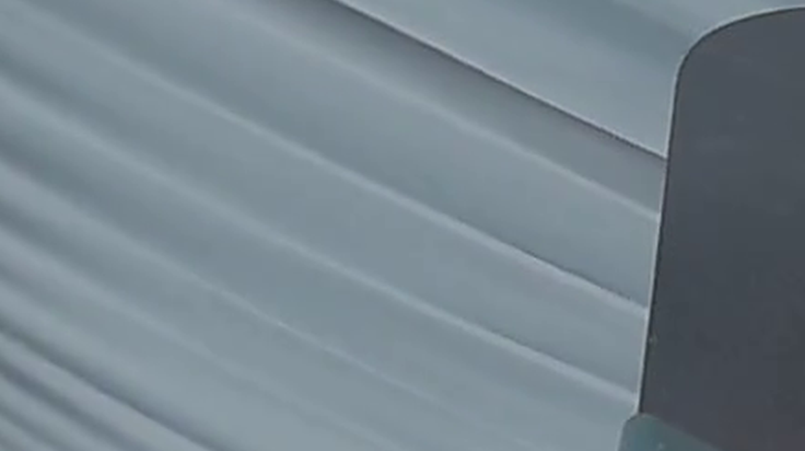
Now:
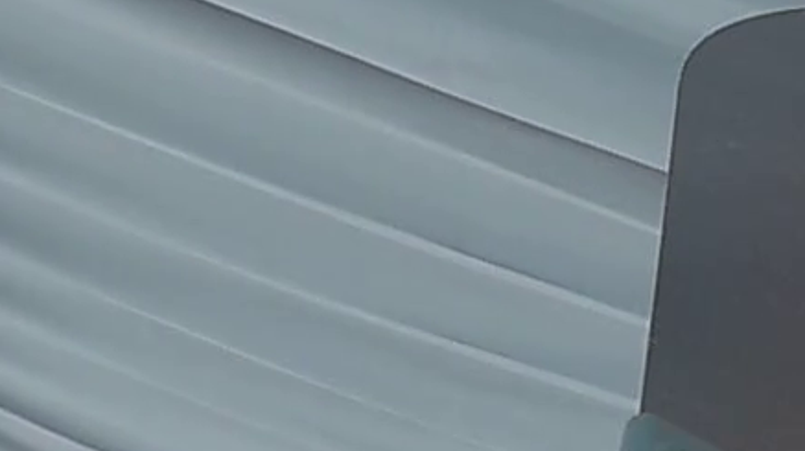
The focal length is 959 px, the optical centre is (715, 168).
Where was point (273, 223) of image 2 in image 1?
[342, 205]
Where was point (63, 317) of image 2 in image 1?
[120, 276]
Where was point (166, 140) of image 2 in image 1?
[245, 114]
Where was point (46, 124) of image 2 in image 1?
[127, 85]
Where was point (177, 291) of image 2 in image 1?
[238, 262]
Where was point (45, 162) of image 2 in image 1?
[121, 123]
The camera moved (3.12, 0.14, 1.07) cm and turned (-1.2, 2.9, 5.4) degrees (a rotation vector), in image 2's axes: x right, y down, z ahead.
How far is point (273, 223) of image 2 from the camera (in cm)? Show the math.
Same point in image 1: (342, 205)
Lens distortion: too large to triangulate
Depth ≈ 129.4 cm
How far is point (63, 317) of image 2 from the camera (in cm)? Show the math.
Same point in image 1: (120, 276)
Lens distortion: too large to triangulate
Depth ≈ 152.0 cm
